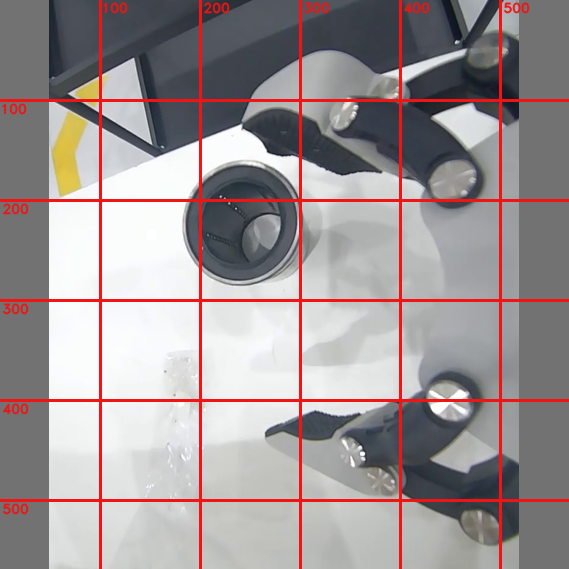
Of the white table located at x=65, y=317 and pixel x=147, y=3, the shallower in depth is the white table located at x=65, y=317.
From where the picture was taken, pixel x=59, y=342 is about 20.9 centimeters away.
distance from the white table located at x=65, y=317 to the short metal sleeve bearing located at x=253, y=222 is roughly 16.7 centimeters
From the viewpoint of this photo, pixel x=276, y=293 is 18.7 centimeters away.
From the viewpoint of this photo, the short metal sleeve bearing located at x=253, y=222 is 18.5 centimeters away.
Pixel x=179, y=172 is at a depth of 18.8 centimeters.
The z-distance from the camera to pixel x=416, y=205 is 17.5 centimeters.
